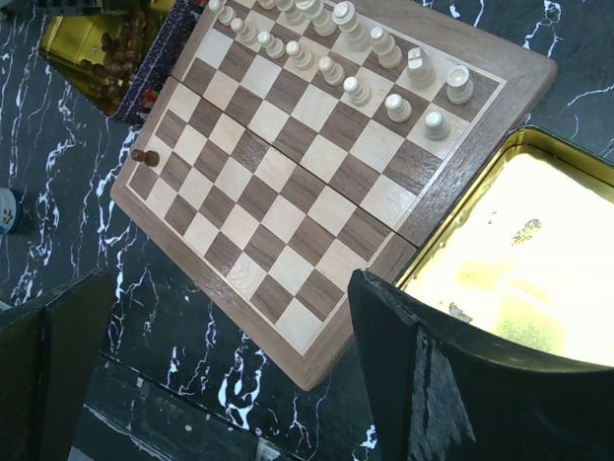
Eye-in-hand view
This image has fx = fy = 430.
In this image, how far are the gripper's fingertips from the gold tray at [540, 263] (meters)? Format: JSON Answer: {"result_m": 0.237}
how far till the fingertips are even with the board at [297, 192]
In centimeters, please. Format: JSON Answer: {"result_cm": 16.2}
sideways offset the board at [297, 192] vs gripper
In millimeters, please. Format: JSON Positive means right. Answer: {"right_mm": 48}
